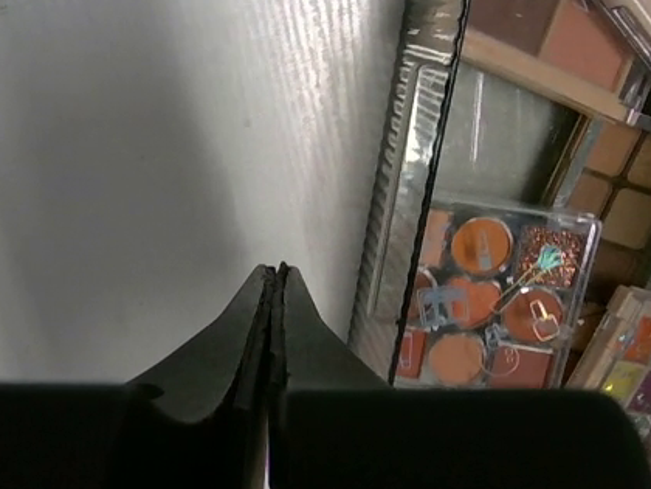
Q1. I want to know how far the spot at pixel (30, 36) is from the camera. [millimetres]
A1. 168

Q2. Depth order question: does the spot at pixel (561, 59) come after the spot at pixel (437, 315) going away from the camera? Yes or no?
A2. no

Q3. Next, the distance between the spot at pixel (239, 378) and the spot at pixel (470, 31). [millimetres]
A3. 126

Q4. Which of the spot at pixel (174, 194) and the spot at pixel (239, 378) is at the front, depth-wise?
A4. spot at pixel (239, 378)

